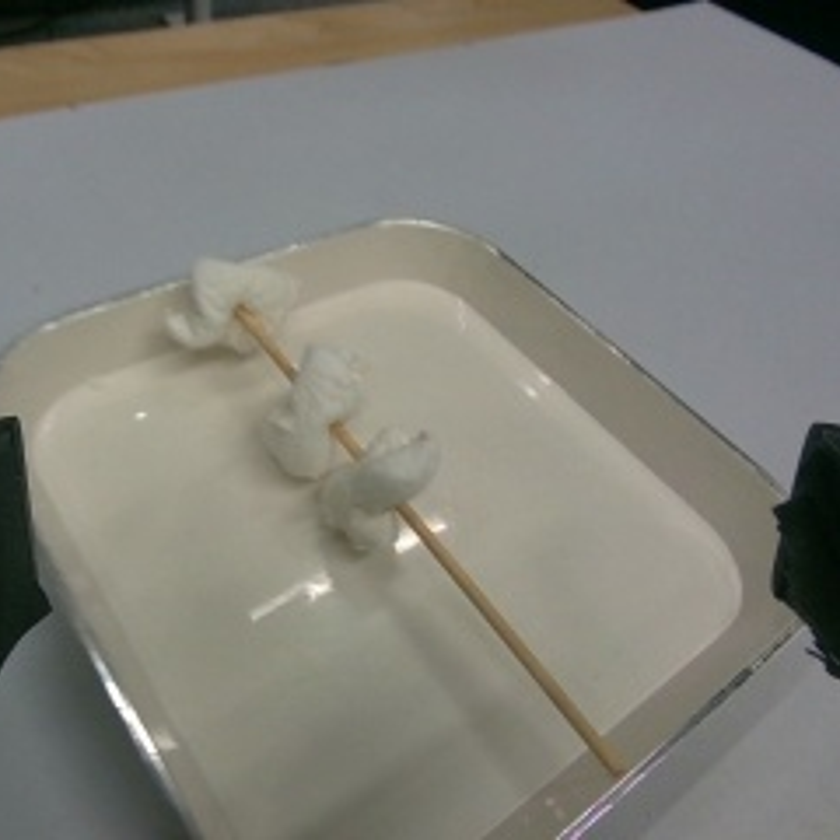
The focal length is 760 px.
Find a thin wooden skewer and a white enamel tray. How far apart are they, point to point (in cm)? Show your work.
Thin wooden skewer: at (246, 316), depth: about 20.1 cm
White enamel tray: at (341, 715), depth: about 14.7 cm
Difference in the image plane: about 8.8 cm
Depth difference = 20.1 - 14.7 = 5.4 cm
Straight-line distance = sqrt(difference in the image plane^2 + depth difference^2) = sqrt(8.8^2 + 5.4^2) = 10.3 cm
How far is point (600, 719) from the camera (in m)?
0.153
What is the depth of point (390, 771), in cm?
14.1
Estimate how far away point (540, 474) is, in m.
0.194
